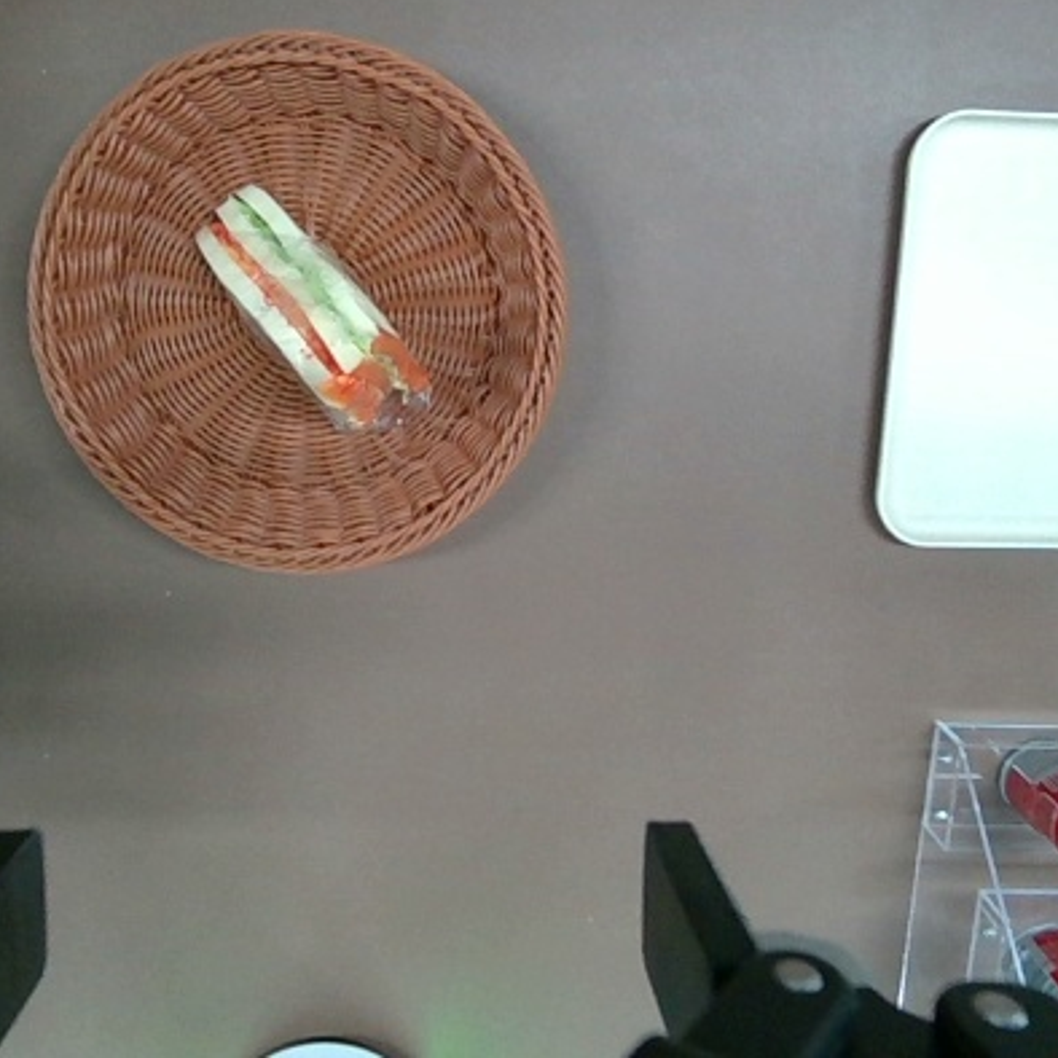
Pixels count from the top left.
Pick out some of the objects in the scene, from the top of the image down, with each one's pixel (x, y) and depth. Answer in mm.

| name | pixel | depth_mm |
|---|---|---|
| wrapped sandwich | [310, 310] | 515 |
| round wicker basket | [165, 393] | 612 |

